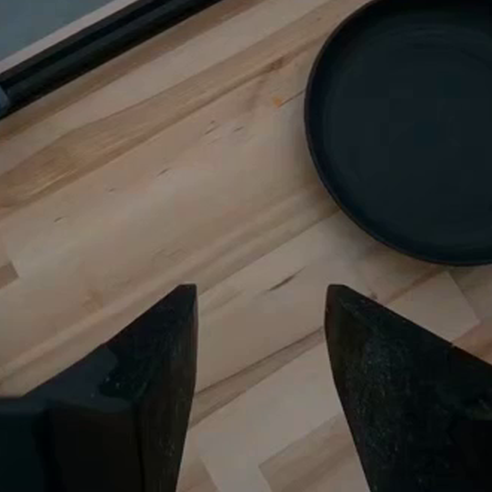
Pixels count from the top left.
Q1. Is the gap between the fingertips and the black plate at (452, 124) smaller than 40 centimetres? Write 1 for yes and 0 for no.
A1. 1

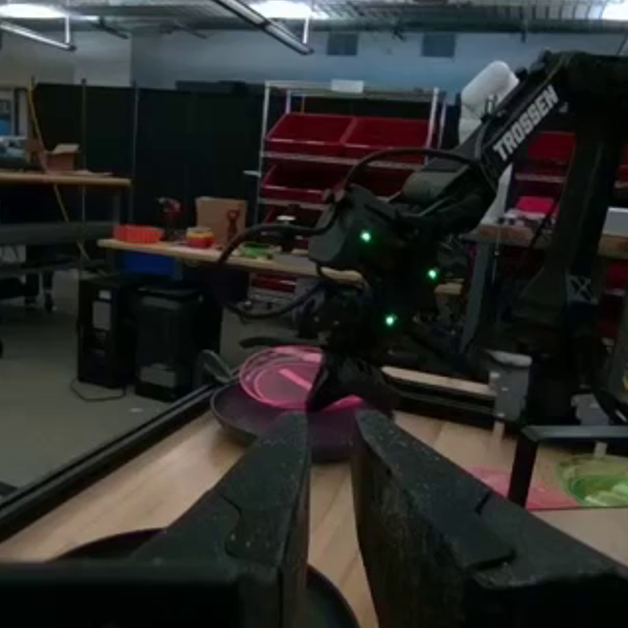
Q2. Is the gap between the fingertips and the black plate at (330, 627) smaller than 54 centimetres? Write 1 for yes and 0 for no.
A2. 1

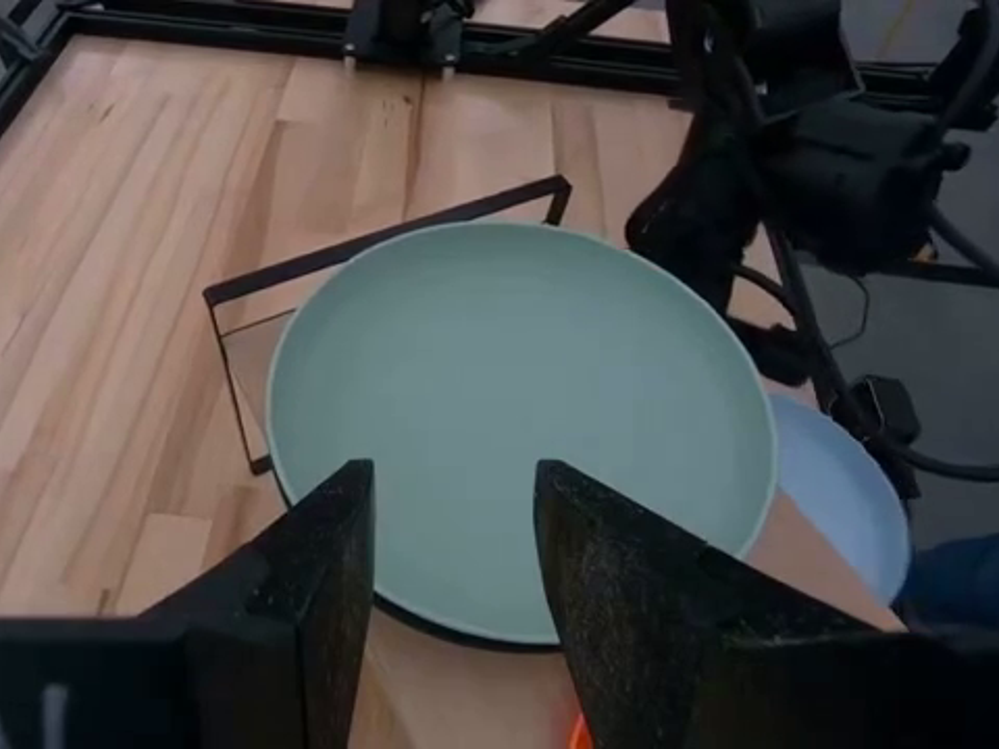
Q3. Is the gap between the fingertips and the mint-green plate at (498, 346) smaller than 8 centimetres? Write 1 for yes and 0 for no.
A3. 0

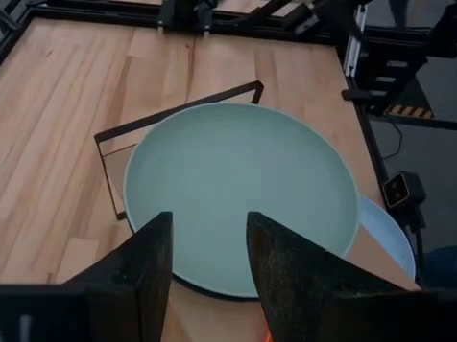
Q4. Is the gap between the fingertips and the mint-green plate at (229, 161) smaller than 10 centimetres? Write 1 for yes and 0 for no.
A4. 0

